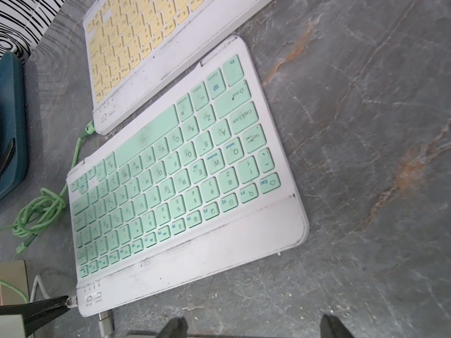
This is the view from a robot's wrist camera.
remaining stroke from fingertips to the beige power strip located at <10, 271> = 191mm
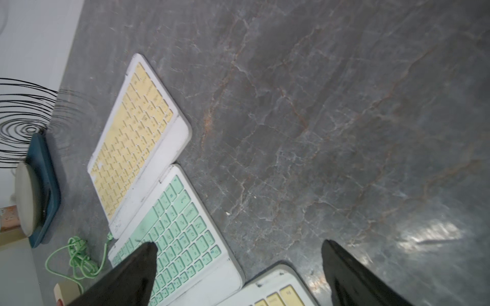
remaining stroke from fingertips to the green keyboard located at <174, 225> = 91mm
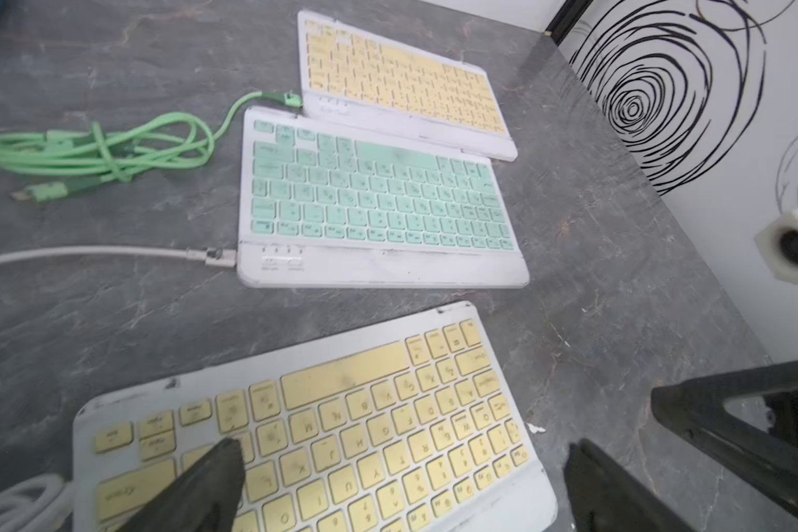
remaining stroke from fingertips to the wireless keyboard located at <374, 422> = 84mm
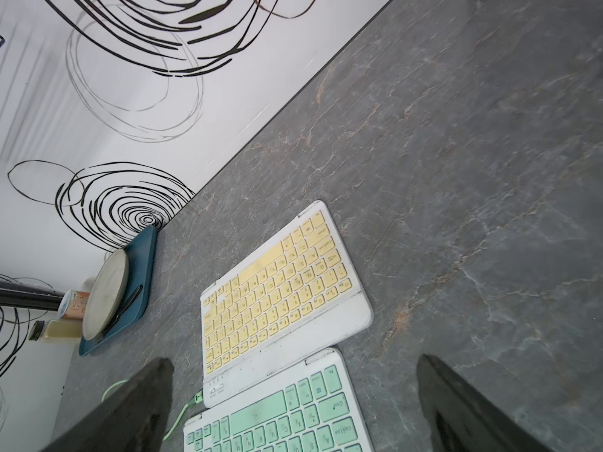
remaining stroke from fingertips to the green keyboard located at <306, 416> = 73mm
